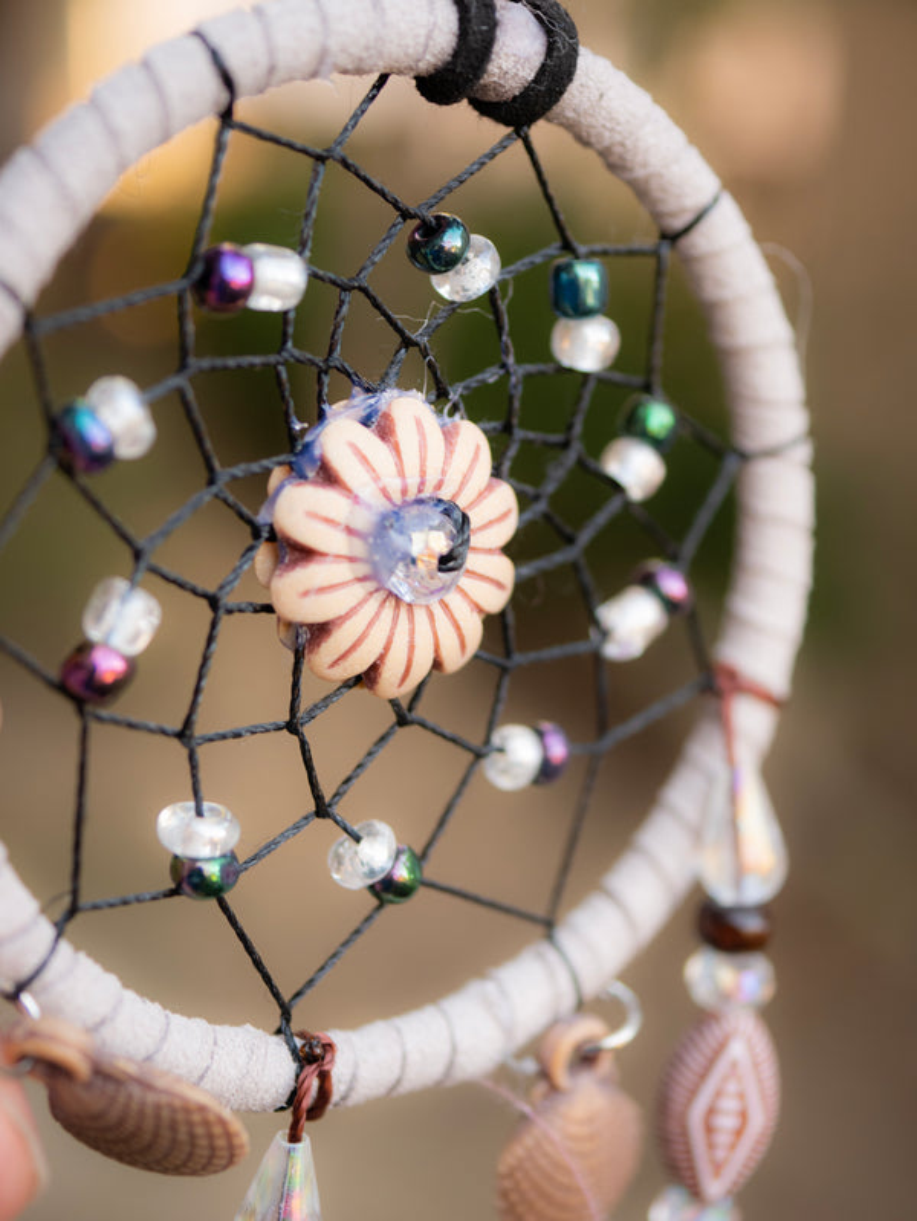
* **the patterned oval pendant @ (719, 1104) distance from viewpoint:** 5.2in
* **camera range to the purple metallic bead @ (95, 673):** 4.0in
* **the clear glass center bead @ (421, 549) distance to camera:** 4.2in
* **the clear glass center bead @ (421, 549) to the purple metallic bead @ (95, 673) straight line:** 0.8in
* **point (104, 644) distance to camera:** 4.0in
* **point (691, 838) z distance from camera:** 5.3in
